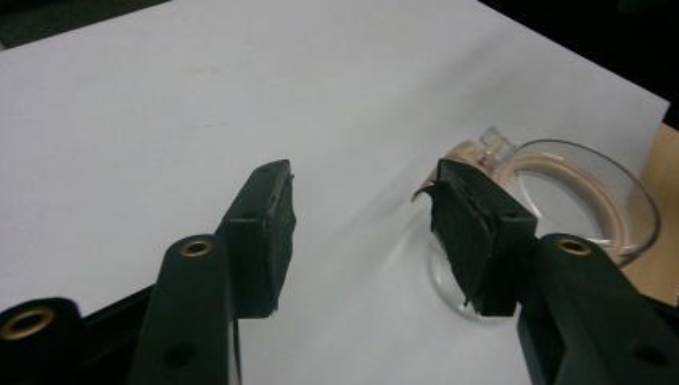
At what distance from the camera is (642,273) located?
29.8 cm

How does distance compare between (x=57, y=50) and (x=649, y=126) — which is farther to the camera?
(x=649, y=126)

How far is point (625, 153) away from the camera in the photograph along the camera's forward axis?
0.397 meters

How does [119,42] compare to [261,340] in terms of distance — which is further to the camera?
[119,42]

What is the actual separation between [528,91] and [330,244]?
352 mm

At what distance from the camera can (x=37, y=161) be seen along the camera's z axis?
9.60 inches

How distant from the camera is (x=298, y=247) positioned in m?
0.248

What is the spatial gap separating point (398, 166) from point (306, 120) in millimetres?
95

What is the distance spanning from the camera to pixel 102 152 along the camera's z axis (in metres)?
0.260

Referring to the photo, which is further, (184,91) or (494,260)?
(184,91)

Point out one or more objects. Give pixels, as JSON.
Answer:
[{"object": "jar", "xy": [563, 211]}]

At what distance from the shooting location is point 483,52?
484 millimetres

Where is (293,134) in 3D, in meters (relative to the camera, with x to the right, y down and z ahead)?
(-0.041, -0.052, 0.312)

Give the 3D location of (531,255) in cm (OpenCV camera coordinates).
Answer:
(4.2, 1.4, 7.5)

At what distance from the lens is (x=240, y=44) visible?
14.72 inches

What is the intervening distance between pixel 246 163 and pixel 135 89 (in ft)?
0.413

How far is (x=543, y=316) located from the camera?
6.9 centimetres

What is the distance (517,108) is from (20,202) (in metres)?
0.472
